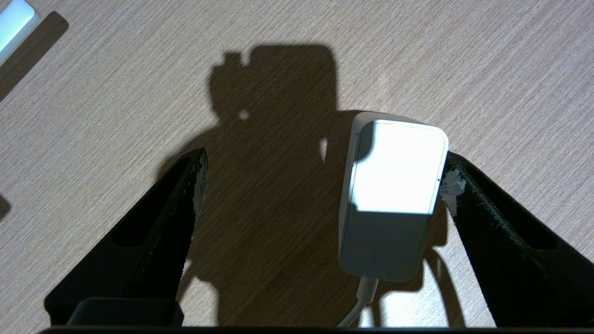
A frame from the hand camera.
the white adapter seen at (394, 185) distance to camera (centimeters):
9
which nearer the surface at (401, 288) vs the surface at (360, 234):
surface at (360, 234)
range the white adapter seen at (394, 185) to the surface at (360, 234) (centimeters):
2
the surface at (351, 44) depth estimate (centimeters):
16
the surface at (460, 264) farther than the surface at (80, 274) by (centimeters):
8
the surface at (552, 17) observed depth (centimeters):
15
